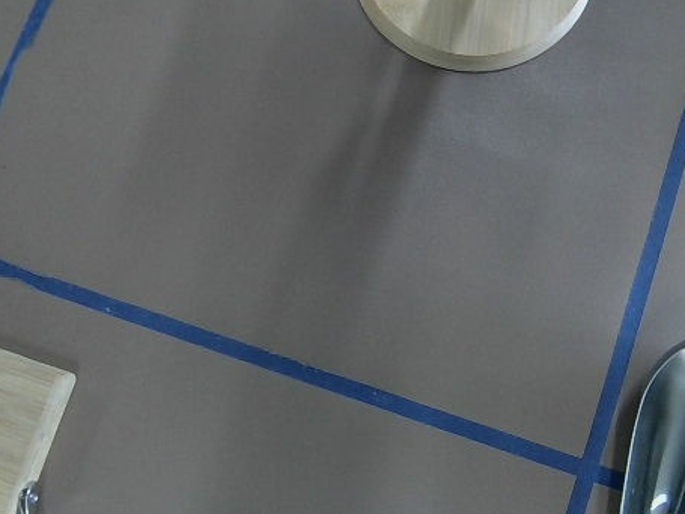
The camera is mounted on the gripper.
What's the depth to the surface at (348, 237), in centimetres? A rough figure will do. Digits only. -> 41
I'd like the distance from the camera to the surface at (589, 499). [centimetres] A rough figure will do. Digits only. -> 37
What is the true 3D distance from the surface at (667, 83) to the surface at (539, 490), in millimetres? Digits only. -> 249
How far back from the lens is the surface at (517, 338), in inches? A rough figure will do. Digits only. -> 15
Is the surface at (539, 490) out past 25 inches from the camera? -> no
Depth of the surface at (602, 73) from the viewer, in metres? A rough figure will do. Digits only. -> 0.41
